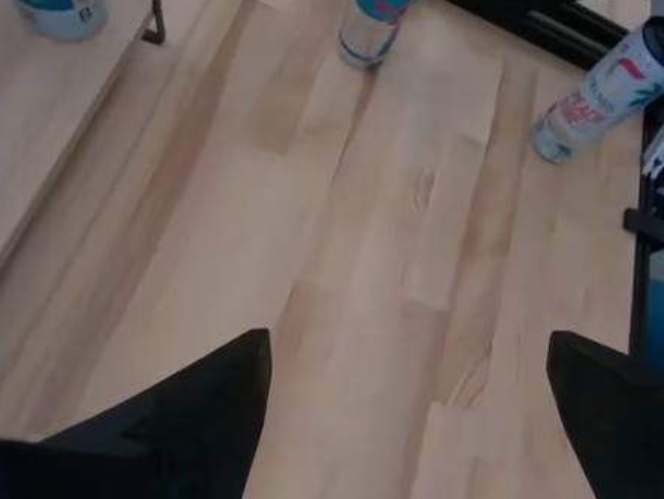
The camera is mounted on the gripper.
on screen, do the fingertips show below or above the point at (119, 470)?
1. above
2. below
1
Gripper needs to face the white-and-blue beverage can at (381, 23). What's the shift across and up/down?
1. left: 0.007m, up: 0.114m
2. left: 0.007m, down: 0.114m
1
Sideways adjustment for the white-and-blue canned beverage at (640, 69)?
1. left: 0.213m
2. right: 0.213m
2
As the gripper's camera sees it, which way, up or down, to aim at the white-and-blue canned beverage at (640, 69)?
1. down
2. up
2
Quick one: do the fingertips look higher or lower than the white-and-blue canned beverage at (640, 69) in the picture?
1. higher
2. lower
2
